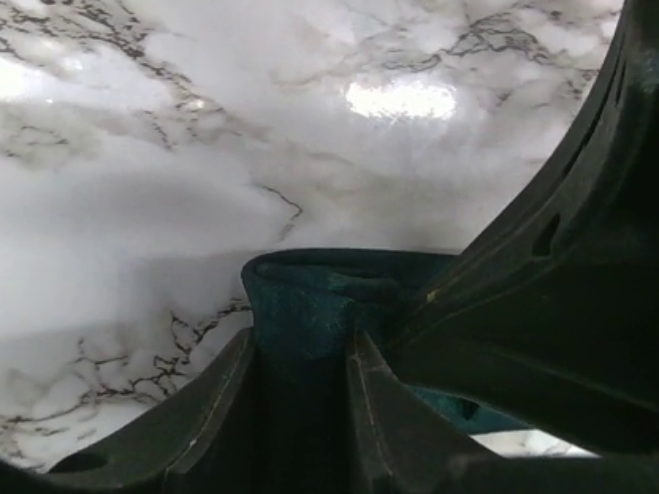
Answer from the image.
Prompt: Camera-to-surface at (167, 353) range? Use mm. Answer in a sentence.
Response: The surface at (167, 353) appears at a camera distance of 172 mm.

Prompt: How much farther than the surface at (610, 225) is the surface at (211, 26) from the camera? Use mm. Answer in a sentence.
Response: Along the depth axis, the surface at (211, 26) lies beyond the surface at (610, 225) by 64 mm.

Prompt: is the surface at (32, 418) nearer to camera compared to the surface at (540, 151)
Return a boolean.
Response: True

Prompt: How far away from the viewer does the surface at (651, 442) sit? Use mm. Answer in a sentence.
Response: Seen from the camera, the surface at (651, 442) lies at a depth of 135 mm.

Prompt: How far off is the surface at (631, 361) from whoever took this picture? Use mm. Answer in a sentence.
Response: In camera coordinates, the surface at (631, 361) has a depth of 127 mm.

